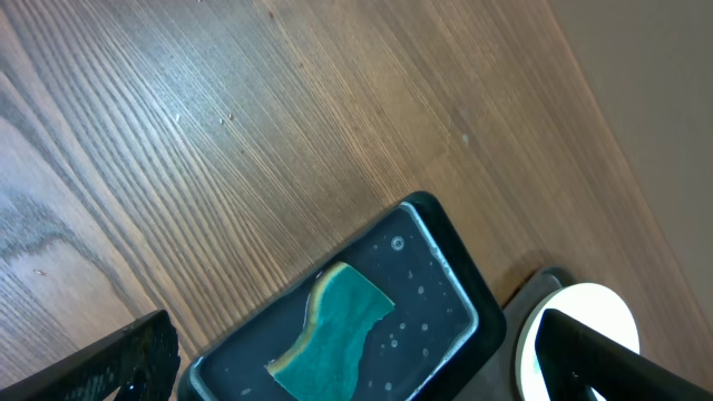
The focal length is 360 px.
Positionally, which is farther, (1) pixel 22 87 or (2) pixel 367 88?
(2) pixel 367 88

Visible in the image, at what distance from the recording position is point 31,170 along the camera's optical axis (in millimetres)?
257

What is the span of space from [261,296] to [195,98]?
0.178 metres

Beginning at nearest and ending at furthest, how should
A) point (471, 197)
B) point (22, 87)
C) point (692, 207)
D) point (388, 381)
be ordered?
point (22, 87)
point (388, 381)
point (471, 197)
point (692, 207)

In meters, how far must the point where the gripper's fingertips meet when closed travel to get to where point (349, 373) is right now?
0.255

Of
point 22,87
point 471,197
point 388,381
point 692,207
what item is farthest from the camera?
point 692,207

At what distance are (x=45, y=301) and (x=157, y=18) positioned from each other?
0.234m

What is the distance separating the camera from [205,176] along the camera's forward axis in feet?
0.994

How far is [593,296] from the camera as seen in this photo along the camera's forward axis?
1.475ft

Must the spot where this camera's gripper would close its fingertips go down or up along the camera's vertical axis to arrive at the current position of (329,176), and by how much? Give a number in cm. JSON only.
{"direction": "up", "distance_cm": 5.8}

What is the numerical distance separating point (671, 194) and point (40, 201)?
0.748 m

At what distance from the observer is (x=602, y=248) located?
50.2cm

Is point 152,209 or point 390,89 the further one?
point 390,89

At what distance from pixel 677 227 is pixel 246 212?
2.070ft

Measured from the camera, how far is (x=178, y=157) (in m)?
0.296

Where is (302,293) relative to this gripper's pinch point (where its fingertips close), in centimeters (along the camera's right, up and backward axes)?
(-4.9, -4.9, -23.0)

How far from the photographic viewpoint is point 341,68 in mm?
362

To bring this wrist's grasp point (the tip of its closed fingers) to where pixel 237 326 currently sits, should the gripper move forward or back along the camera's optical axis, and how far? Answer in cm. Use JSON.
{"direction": "forward", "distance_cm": 20.3}

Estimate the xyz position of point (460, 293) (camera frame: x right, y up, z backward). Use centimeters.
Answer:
(11.1, -9.9, -39.0)

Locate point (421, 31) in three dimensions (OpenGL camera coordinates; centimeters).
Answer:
(7.2, 19.1, -40.5)

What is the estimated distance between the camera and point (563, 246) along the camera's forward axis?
0.470 metres

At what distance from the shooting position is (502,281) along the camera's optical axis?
424 millimetres

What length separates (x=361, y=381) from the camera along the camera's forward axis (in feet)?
1.113

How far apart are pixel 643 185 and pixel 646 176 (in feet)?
0.049

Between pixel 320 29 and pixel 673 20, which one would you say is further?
pixel 673 20

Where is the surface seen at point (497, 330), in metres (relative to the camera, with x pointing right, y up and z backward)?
(0.145, -0.134, -0.374)

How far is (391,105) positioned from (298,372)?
27.3cm
